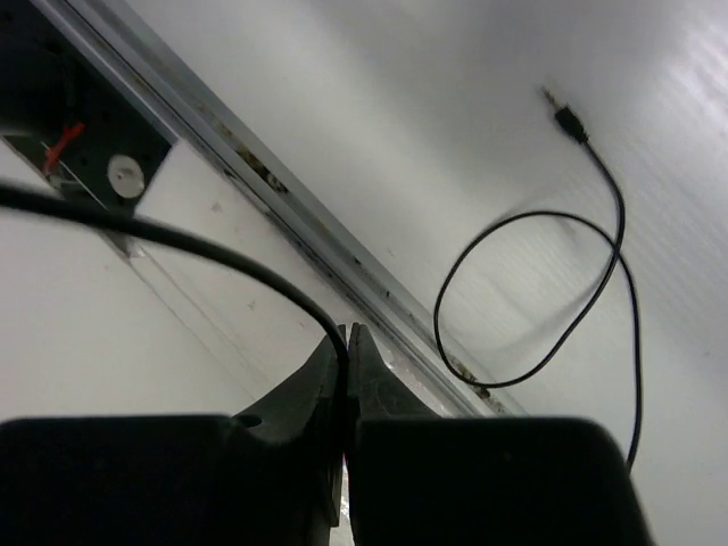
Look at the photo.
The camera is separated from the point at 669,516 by 26 cm.
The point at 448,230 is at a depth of 25 cm.
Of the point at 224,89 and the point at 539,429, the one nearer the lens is the point at 539,429.
